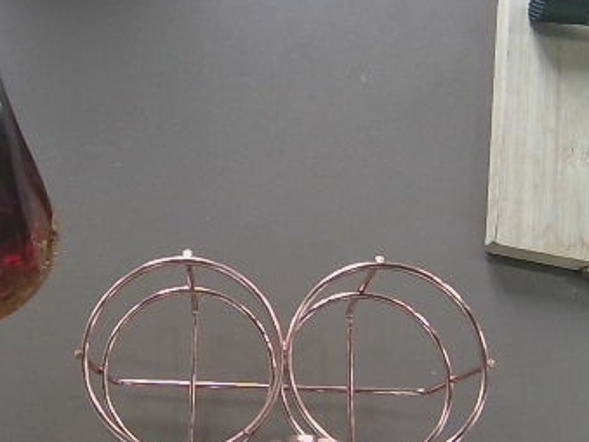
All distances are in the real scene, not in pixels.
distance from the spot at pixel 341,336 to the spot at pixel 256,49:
21 centimeters.
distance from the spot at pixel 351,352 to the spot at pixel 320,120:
16 centimeters.
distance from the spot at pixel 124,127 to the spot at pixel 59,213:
7 centimeters.
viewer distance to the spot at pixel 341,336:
49 centimeters.
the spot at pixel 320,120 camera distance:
54 centimeters.
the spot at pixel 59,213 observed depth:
49 centimeters.
